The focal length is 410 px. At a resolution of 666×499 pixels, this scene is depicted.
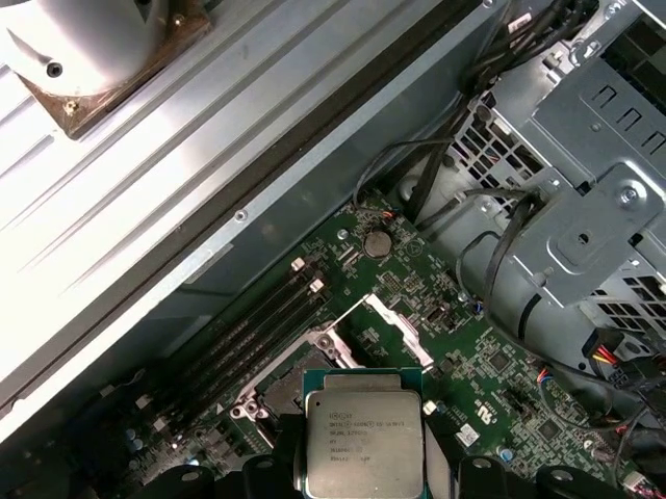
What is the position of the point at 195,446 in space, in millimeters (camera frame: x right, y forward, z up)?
(-101, 299, -140)

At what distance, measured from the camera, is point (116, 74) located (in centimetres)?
33.5

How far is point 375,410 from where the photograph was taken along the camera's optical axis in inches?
5.69

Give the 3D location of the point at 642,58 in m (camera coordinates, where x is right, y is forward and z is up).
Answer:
(0.177, 0.233, 0.113)

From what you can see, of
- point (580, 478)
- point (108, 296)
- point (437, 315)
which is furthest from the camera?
point (437, 315)

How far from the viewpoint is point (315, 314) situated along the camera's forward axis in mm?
307

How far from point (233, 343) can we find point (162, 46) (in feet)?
0.842

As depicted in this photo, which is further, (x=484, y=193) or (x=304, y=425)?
(x=484, y=193)

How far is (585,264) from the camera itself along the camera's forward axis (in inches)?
8.81

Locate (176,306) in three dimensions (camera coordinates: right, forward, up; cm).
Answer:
(-8.5, 22.3, -2.8)

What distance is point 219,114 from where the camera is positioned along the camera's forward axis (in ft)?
1.132

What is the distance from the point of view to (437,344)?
0.302 metres

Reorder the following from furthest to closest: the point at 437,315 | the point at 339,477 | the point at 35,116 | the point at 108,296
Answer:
the point at 35,116
the point at 437,315
the point at 108,296
the point at 339,477

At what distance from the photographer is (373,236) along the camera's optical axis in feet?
1.011

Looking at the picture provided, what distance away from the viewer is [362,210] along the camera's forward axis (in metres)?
0.311

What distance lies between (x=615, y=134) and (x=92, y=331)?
284mm

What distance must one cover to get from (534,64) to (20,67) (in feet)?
1.224

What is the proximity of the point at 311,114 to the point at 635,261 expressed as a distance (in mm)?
200

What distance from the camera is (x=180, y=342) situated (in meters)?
0.307

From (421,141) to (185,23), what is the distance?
22.8 cm

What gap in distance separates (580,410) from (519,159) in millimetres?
185

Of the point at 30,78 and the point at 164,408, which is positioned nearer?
the point at 164,408

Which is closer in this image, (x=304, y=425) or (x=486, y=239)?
(x=304, y=425)
